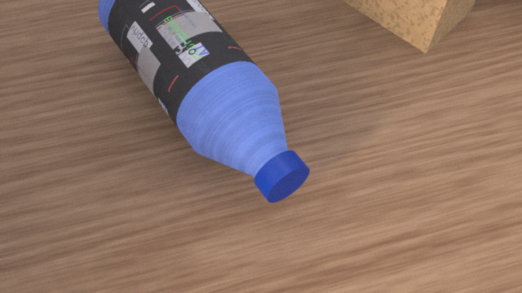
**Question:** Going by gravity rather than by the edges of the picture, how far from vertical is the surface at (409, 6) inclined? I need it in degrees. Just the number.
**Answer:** 0

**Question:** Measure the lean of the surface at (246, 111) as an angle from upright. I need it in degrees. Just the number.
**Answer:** 62

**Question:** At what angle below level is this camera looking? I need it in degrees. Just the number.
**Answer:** 58

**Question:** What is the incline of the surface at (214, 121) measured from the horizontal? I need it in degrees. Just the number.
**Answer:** 48

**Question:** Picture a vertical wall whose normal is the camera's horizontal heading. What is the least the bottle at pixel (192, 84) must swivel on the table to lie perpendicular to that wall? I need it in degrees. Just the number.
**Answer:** 36

